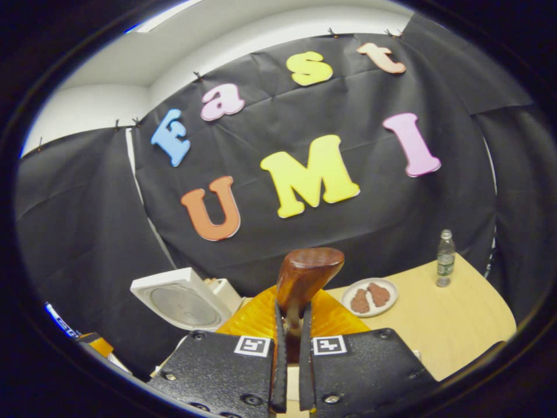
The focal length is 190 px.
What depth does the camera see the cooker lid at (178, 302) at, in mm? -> 368 millimetres
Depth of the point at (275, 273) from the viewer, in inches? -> 33.4 inches
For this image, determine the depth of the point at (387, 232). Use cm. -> 68.6 centimetres
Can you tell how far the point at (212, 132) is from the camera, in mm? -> 834 millimetres
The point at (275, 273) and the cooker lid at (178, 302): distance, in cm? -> 54.4 centimetres
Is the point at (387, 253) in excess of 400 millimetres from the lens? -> Yep
